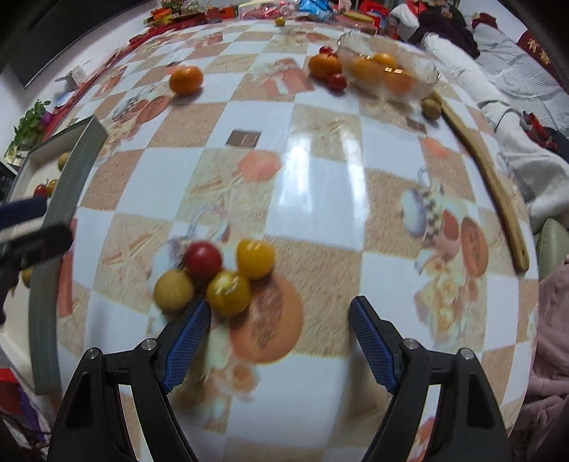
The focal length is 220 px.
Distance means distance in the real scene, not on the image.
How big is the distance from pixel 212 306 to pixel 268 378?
5.2cm

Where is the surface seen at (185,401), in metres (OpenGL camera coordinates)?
(-0.058, -0.099, -0.101)

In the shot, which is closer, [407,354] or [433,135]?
[407,354]

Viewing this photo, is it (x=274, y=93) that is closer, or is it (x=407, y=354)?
(x=407, y=354)

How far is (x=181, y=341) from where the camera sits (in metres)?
0.08

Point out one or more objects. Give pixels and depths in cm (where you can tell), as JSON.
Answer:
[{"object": "tan round fruit", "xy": [173, 290], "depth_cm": 10.4}, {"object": "checked table", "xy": [320, 185], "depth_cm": 14.5}, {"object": "grey-walled tray", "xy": [71, 171]}]

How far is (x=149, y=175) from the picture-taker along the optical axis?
15.2cm

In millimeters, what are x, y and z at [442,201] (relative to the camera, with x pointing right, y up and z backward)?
(136, 34, -142)

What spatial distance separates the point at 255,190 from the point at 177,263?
71mm

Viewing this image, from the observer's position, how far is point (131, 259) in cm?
13.0

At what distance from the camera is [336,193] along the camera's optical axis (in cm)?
14.3

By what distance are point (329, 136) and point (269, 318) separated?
14.4cm

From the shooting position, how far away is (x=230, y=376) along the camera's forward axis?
0.11 metres

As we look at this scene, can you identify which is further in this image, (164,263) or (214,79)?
(214,79)

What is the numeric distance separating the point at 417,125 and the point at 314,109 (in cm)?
11.3

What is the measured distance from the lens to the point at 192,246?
11.4 cm

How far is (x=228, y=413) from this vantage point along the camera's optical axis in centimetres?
9.9

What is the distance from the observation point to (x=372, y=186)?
14.5 cm
